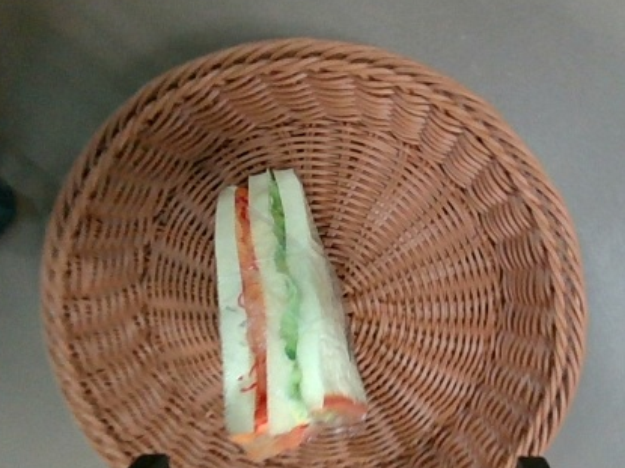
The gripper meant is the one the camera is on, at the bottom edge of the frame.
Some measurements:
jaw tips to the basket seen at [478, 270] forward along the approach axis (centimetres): 18.5
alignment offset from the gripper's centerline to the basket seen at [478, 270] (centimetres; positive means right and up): +6.4, +2.6
